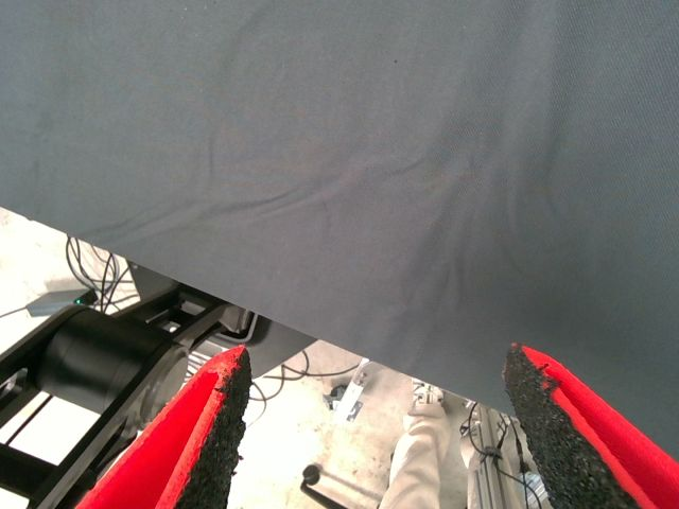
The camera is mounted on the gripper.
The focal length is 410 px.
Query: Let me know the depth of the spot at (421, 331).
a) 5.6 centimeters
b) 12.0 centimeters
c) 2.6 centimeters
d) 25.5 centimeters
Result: d)
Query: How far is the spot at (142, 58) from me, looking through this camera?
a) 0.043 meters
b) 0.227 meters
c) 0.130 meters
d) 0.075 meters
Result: b)
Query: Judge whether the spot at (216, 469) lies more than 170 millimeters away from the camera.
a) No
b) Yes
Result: a)
